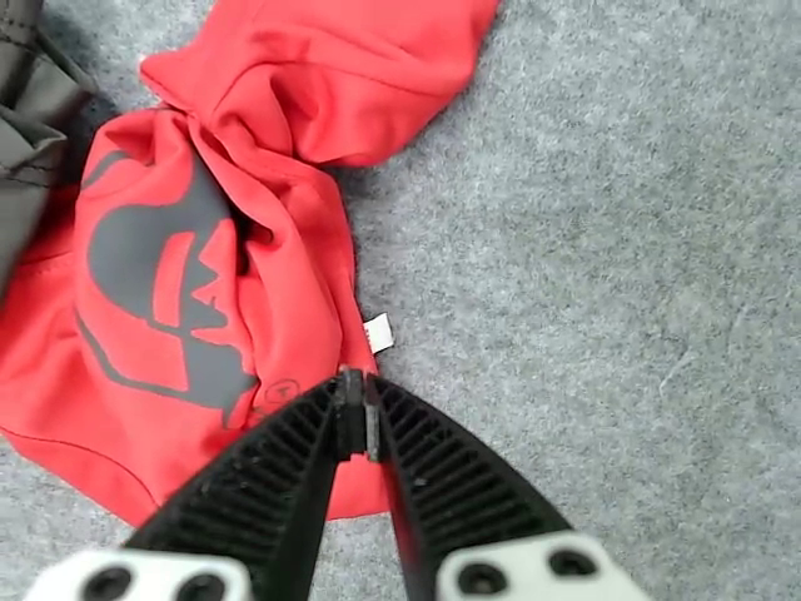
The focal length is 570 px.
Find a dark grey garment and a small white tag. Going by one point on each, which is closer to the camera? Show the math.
Dark grey garment: pixel (45, 88), depth ≈ 19.1 cm
Small white tag: pixel (377, 328), depth ≈ 22.5 cm
Comparison: 19.1 < 22.5
Answer: dark grey garment
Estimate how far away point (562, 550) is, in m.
0.076
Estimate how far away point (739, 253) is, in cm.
22.1
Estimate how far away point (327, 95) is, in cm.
17.8
